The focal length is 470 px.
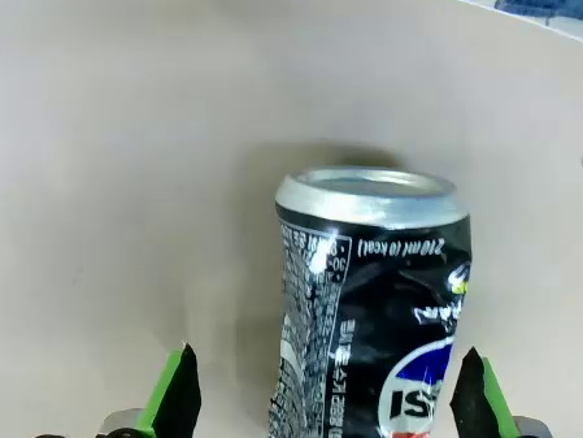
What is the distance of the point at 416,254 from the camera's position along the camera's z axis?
0.109m

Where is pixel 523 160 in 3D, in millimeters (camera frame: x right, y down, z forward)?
(83, -22, 155)

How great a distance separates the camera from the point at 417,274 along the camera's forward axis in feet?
0.362

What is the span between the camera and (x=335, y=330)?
0.376 ft

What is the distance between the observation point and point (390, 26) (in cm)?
13.8

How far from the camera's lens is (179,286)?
14.9cm

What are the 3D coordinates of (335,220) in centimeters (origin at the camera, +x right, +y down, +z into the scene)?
(1.0, 0.0, 10.7)

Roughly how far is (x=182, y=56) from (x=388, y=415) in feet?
0.390

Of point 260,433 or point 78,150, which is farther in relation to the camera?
point 260,433

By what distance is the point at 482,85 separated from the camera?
0.480 feet

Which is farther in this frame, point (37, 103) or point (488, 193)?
point (488, 193)

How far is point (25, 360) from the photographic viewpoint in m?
0.149

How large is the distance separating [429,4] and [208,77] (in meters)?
0.074

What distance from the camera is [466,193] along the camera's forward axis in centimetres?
15.5

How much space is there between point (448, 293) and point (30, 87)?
5.32 inches

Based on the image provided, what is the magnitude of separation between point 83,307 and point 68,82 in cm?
7.4

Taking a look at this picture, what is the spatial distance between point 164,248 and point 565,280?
156mm

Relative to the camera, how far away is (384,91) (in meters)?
0.143

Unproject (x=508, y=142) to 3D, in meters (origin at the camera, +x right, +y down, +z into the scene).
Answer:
(0.076, -0.028, 0.153)

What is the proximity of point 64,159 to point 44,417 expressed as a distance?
0.332 feet
